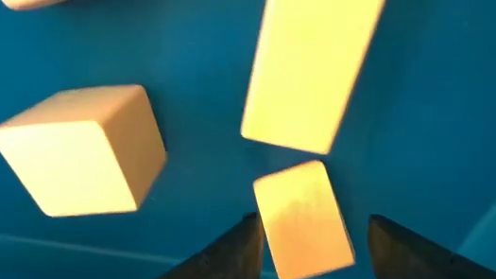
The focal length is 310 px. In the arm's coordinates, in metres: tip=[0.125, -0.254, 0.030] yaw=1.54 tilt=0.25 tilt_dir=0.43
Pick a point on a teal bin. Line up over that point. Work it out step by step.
Teal bin: pixel (457, 159)
Spot straight below the gripper: (314, 215)
Error right in the image ≈ 0.066 m
Error up in the image ≈ 0.009 m
Image right, in the arm's axes = (cos(yaw), sin(yaw)) = (cos(1.54), sin(1.54)) = (0.031, 1.000)
Image up, in the arm's axes = (-sin(yaw), cos(yaw)) = (-1.000, 0.031)
Move = error right × image right + error up × image up = 0.066 × (0.031, 1.000) + 0.009 × (-1.000, 0.031) = (-0.007, 0.066) m
New position = tip + move = (0.125, -0.254) + (-0.007, 0.066) = (0.118, -0.188) m
Distance to move = √((-0.007)² + 0.066²) = 0.066 m
Already lined up (within 0.02 m)? 0.066 ≥ 0.02, so no
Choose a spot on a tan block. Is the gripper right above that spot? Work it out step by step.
Tan block: pixel (81, 148)
Spot straight below the gripper: (314, 215)
Error right in the image ≈ -0.069 m
Error up in the image ≈ 0.035 m
Image right, in the arm's axes = (cos(yaw), sin(yaw)) = (cos(1.54), sin(1.54)) = (0.031, 1.000)
Image up, in the arm's axes = (-sin(yaw), cos(yaw)) = (-1.000, 0.031)
Move = error right × image right + error up × image up = -0.069 × (0.031, 1.000) + 0.035 × (-1.000, 0.031) = (-0.037, -0.068) m
New position = tip + move = (0.125, -0.254) + (-0.037, -0.068) = (0.088, -0.322) m
Distance to move = √((-0.037)² + (-0.068)²) = 0.077 m
Lined up (within 0.02 m)? 0.077 ≥ 0.02, so no
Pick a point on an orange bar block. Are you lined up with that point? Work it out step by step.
Orange bar block: pixel (316, 31)
Spot straight below the gripper: (314, 215)
Error right in the image ≈ -0.002 m
Error up in the image ≈ 0.064 m
Image right, in the arm's axes = (cos(yaw), sin(yaw)) = (cos(1.54), sin(1.54)) = (0.031, 1.000)
Image up, in the arm's axes = (-sin(yaw), cos(yaw)) = (-1.000, 0.031)
Move = error right × image right + error up × image up = -0.002 × (0.031, 1.000) + 0.064 × (-1.000, 0.031) = (-0.064, 0.000) m
New position = tip + move = (0.125, -0.254) + (-0.064, 0.000) = (0.061, -0.254) m
Distance to move = √((-0.064)² + 0.000²) = 0.064 m
Lined up (within 0.02 m)? 0.064 ≥ 0.02, so no
